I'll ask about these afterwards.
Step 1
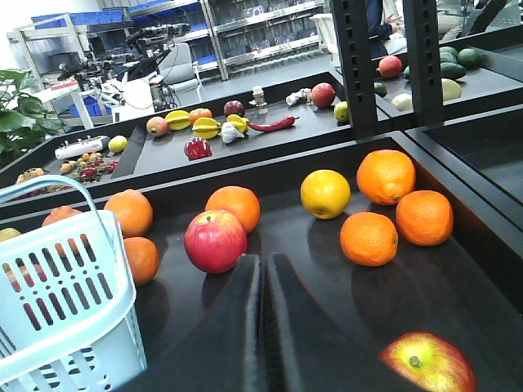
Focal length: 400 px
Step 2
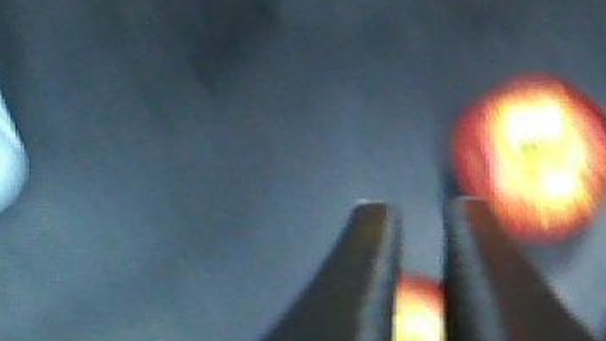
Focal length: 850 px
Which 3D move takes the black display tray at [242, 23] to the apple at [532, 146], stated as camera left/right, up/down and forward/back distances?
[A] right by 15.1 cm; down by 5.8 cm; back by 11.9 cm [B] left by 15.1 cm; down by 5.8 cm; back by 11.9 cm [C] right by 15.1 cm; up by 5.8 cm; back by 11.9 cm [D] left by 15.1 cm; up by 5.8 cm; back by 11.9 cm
[A] right by 15.1 cm; down by 5.8 cm; back by 11.9 cm
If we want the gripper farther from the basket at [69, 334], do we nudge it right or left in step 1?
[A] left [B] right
[B] right
